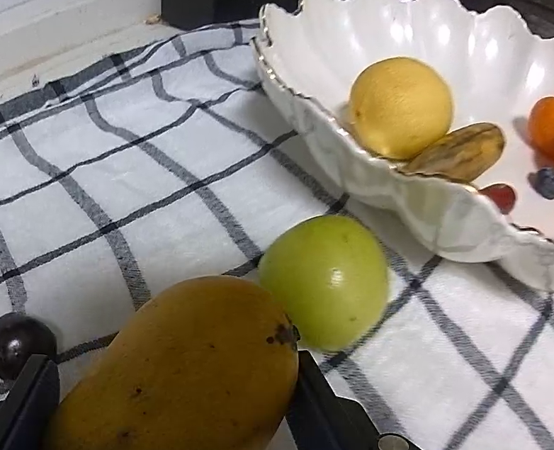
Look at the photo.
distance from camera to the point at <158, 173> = 238 mm
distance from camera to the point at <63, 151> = 251 mm
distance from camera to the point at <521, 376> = 160 mm
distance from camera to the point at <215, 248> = 201 mm
